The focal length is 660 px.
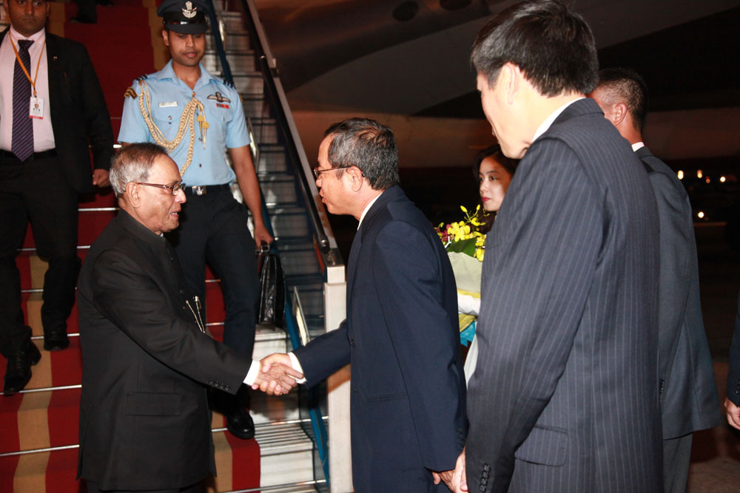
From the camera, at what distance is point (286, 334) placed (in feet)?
14.1

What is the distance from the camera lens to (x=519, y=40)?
4.58 feet

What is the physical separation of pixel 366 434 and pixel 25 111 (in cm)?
286

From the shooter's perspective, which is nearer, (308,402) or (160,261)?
(160,261)

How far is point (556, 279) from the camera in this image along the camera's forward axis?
1273 mm

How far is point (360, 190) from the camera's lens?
2.19m

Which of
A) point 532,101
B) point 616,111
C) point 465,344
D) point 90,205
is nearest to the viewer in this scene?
point 532,101

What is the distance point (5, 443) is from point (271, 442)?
4.41 feet

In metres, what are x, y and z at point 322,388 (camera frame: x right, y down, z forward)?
(-0.27, 0.79, 3.64)

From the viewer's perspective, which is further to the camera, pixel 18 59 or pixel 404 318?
pixel 18 59

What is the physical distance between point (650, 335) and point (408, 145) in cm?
1200

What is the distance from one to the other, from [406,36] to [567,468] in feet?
41.0

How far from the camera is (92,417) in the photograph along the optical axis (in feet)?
7.40

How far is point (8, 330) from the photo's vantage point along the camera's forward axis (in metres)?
3.50

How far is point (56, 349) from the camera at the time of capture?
12.2 ft

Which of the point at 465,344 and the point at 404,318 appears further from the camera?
the point at 465,344

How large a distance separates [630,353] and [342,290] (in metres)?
2.25

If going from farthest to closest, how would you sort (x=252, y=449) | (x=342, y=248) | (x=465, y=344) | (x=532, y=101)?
(x=342, y=248), (x=252, y=449), (x=465, y=344), (x=532, y=101)

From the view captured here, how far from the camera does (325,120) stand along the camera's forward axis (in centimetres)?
1291

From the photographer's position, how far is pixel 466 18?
1295 centimetres

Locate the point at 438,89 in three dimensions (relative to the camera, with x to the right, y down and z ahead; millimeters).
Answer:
(1350, -3109, 12938)

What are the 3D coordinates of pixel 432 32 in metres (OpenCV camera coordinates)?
(1.22, -4.17, 12.80)

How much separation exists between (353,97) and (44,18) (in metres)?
9.46
